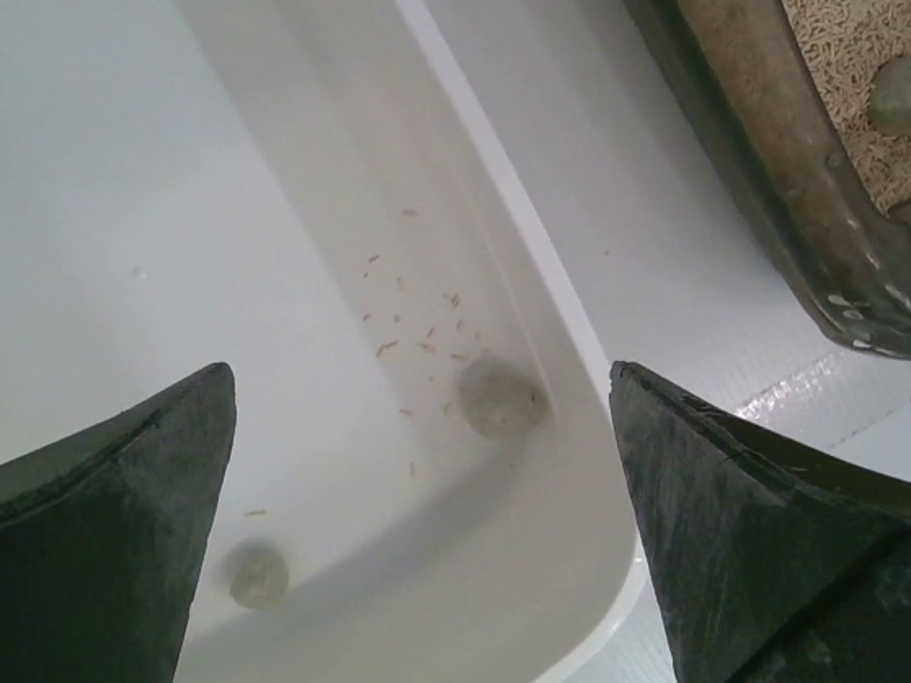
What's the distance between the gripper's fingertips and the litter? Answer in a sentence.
The litter sits 0.294 m from the gripper's fingertips.

